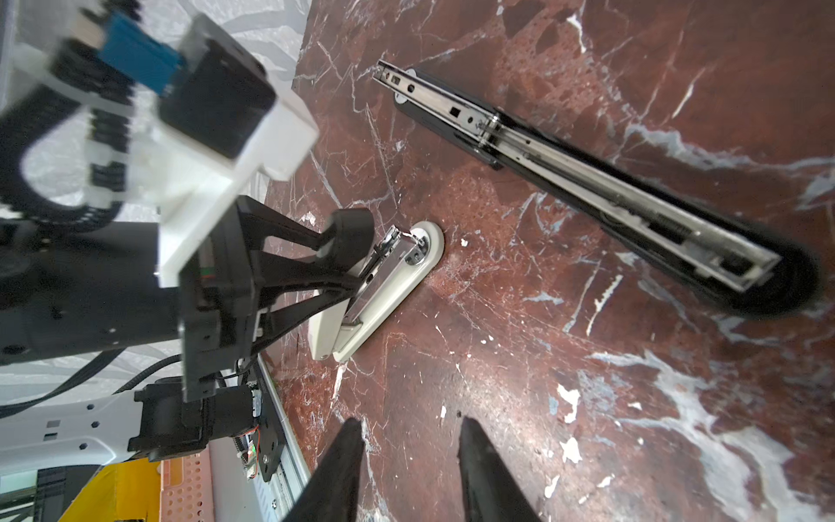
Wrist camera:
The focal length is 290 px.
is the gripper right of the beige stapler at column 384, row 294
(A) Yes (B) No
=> (A)
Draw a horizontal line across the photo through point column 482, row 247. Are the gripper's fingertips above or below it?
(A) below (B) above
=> (A)
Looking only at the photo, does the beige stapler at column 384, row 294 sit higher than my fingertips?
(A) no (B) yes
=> (B)
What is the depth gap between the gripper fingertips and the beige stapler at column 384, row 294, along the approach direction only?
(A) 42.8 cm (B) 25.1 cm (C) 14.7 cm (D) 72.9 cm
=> (C)
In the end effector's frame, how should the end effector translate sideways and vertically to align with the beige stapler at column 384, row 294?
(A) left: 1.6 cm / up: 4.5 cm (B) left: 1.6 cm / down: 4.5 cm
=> (B)
